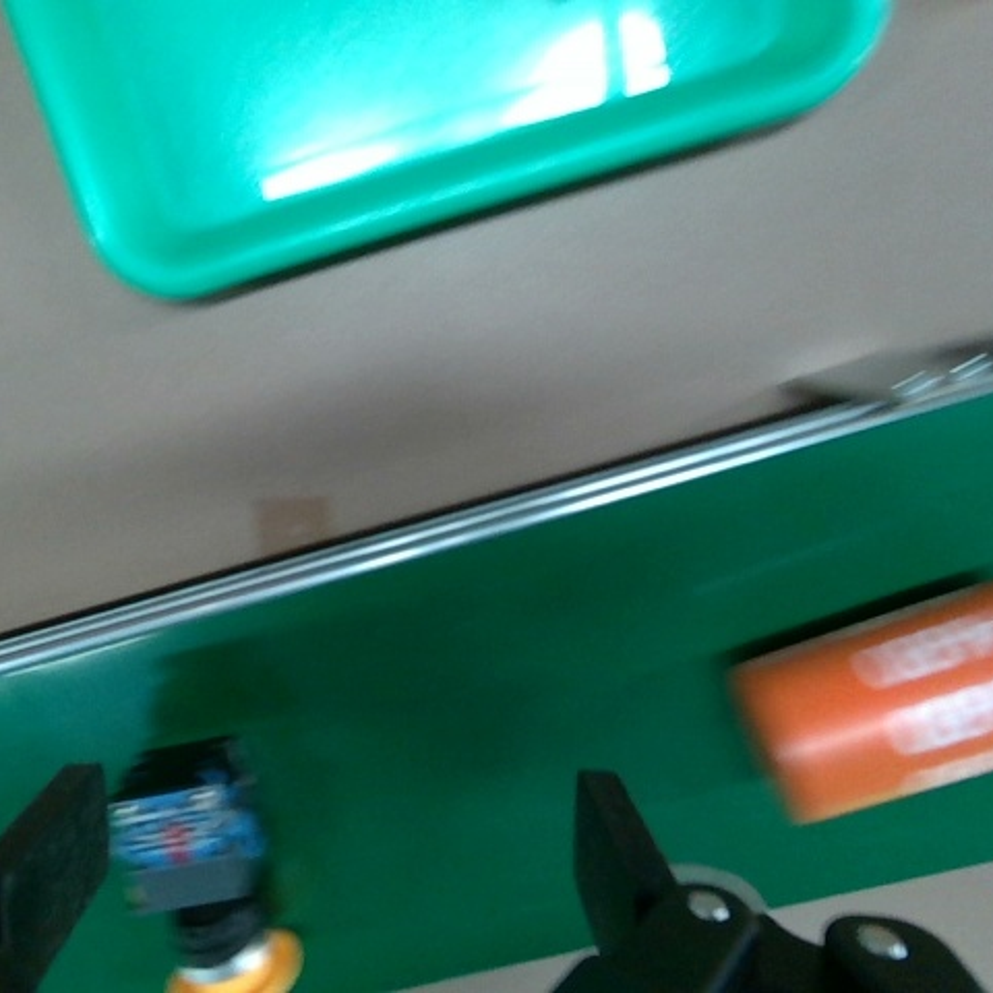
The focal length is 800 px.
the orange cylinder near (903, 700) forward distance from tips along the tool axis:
5 cm.
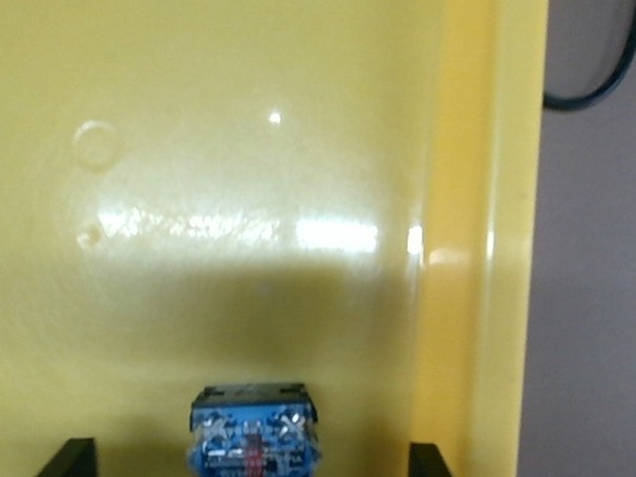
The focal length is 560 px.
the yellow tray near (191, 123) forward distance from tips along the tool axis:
3 cm.
